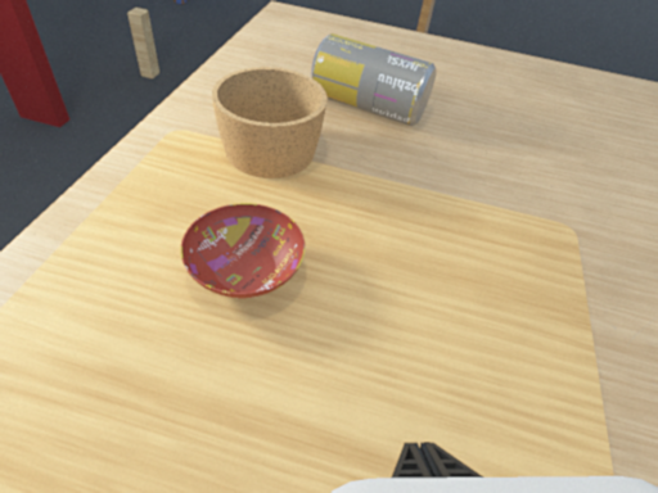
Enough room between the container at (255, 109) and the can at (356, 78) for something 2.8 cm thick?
yes
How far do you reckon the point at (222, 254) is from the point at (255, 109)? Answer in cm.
17.9
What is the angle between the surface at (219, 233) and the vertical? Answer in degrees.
44
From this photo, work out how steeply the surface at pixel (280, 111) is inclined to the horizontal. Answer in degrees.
81
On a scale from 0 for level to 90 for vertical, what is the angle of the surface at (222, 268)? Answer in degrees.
0
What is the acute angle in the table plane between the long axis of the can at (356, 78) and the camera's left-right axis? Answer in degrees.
25
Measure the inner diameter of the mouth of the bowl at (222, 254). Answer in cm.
8.4
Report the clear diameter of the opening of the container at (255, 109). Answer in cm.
9.1
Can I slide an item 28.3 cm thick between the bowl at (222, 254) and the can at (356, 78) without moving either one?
no
